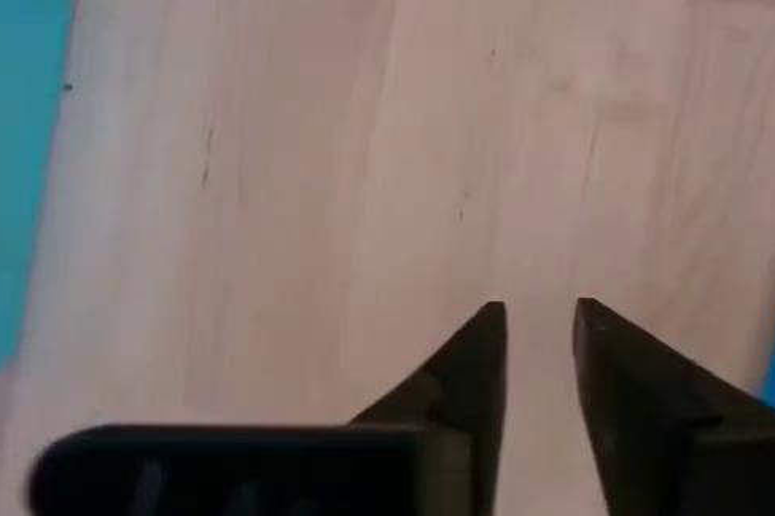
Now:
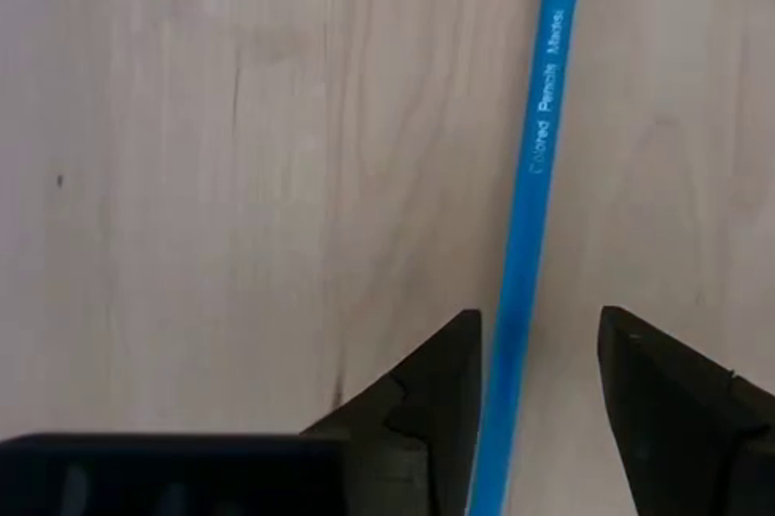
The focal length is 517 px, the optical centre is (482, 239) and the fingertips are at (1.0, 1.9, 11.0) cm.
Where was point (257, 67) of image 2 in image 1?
[610, 129]
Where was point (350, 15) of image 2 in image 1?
[683, 96]
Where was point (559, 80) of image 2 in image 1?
out of view
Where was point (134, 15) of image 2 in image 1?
[532, 91]
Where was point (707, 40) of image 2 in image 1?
out of view
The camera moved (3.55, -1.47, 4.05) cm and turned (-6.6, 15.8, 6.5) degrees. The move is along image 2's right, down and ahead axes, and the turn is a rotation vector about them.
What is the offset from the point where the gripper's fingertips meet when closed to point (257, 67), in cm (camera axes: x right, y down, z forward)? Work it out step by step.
Match in image 1: (610, 129)
Lens distortion: small
Without the rotation = (610, 129) rotated by (6.6, -15.8, -6.5) degrees = (450, 63)
Disparity in x = 450 - 257 = 193 px
Pixels from centre = 450 - 482 = -32 px
Depth = (focal length * move right - pixels from centre * move ahead) / disparity = (517 * 3.55 - (-32) * 4.05) / 193 = (1835.35 - (-129.6)) / 193 = 1964.95 / 193 = 10.2 cm
Right of the camera = (x - centre x) * depth / focal length = (257 - 482) * 10.2 / 517 = -4.4 cm
Down from the camera = (y - centre y) * depth / focal length = (67 - 239) * 10.2 / 517 = -3.4 cm
From the fingertips = (right, down, depth) - fingertips = (-4.4, -3.4, 10.2) - (1.0, 1.9, 11.0) = (-5.4, -5.3, -0.8) cm
Would closing now pinch that exact spot? no
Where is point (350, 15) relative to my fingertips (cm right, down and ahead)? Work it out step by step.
Match in image 1: (683, 96)
Lens distortion: small
Without the rotation = (683, 96) rotated by (6.6, -15.8, -6.5) degrees = (516, 27)
Disparity in x = 516 - 350 = 166 px
Pixels from centre = 516 - 482 = 34 px
Depth = (focal length * move right - pixels from centre * move ahead) / disparity = (517 * 3.55 - 34 * 4.05) / 166 = (1835.35 - 137.7) / 166 = 1697.65 / 166 = 10.2 cm
Right of the camera = (x - centre x) * depth / focal length = (350 - 482) * 10.2 / 517 = -2.6 cm
Down from the camera = (y - centre y) * depth / focal length = (15 - 239) * 10.2 / 517 = -4.4 cm
From the fingertips = (right, down, depth) - fingertips = (-2.6, -4.4, 10.2) - (1.0, 1.9, 11.0) = (-3.6, -6.3, -0.8) cm
Would closing now pinch that exact spot? no
